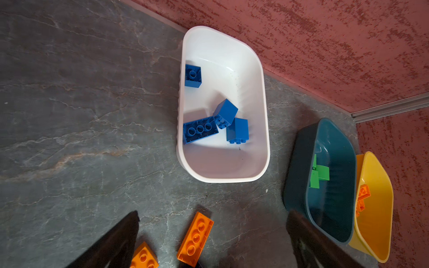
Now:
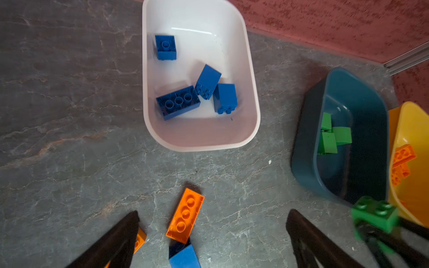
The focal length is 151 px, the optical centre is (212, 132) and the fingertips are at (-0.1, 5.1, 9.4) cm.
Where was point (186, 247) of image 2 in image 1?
out of view
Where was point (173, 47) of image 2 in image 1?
[199, 78]
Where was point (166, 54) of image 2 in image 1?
[192, 83]
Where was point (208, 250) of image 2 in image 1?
out of view
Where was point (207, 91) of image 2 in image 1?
[224, 123]
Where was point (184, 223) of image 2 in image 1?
[194, 247]
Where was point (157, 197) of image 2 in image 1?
[170, 219]
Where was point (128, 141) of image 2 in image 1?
[147, 161]
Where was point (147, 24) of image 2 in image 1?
[185, 53]
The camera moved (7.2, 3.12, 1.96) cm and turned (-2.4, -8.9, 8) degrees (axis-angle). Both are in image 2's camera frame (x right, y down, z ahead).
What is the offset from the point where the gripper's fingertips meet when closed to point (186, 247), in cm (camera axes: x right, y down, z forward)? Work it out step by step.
In image 1: out of view, so can't triangulate
Depth ~ 19.9 cm
Right of the camera ~ -3.5 cm
Down from the camera ~ 14.1 cm
From the fingertips = (right, down, depth) - fingertips = (-3.5, 14.1, 19.9) - (-0.1, 5.1, 9.4) = (-3.4, 9.0, 10.5) cm
Is that point where the fingertips would close? no
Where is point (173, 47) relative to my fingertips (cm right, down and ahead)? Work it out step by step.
In image 1: (199, 78)
Lens distortion: small
With the camera's turn undone = (199, 78) rotated by (2.4, 8.9, -8) degrees = (214, 72)
Shift in x = 214 - 173 = 41 px
Pixels from centre = 214 - 212 = 2 px
Depth = (focal length * move right - pixels from centre * move ahead) / shift = (151 * 7.2 - 2 * 1.96) / 41 = (1087.2 - 3.92) / 41 = 1083.28 / 41 = 26.4 cm
Right of the camera ~ -6.8 cm
Down from the camera ~ -13.9 cm
From the fingertips = (right, down, depth) - fingertips = (-6.8, -13.9, 26.4) - (-0.1, 5.1, 9.4) = (-6.7, -19.0, 17.0) cm
Is that point where the fingertips would close? no
